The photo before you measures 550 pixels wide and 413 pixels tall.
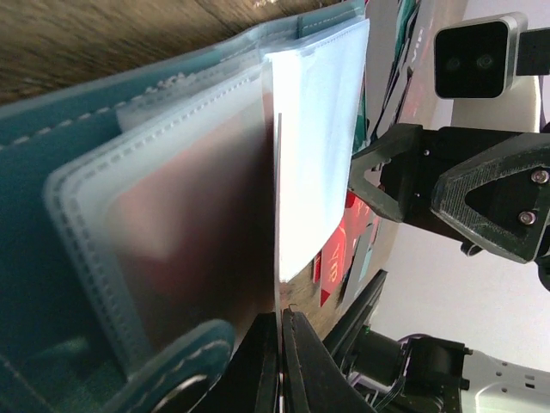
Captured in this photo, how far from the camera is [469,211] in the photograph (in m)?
0.15

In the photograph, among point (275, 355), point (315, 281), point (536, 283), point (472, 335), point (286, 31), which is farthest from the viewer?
point (472, 335)

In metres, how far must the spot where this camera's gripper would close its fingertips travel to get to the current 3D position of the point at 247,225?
0.03

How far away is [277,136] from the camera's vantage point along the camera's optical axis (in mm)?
96

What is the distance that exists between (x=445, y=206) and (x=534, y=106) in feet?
0.33

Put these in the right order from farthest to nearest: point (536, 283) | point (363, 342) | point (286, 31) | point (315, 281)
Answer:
point (536, 283) > point (363, 342) > point (315, 281) > point (286, 31)

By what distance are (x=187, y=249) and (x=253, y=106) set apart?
1.46 inches

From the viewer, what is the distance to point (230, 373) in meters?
0.06

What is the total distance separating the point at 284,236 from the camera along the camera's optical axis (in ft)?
0.41

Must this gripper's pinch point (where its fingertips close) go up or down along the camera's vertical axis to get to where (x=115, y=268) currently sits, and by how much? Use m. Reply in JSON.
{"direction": "up", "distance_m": 0.024}

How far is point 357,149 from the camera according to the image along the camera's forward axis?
0.21 meters

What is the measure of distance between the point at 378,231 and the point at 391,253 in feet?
1.24

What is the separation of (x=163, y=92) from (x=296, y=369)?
57 mm

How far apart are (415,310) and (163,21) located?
2.650 ft

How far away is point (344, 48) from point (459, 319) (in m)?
0.76

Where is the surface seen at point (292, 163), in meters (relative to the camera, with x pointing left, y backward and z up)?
(-0.005, -0.109, 0.015)

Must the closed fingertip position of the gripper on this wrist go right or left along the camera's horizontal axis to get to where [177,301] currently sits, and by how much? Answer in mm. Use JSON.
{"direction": "left", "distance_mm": 25}

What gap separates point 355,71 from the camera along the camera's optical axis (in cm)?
13.0

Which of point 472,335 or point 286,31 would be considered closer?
point 286,31

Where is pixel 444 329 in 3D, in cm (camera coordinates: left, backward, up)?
(-36.3, -72.8, -26.1)

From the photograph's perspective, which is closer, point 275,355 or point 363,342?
point 275,355

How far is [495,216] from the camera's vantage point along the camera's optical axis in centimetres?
17.8

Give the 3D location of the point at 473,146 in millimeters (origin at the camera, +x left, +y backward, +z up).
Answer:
(-118, -201, 38)

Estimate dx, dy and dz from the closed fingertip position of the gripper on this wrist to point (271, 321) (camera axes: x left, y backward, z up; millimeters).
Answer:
(2, 10, 6)

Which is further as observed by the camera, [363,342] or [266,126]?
[363,342]

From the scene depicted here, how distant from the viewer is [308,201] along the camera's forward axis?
0.13 m

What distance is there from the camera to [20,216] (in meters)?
0.05
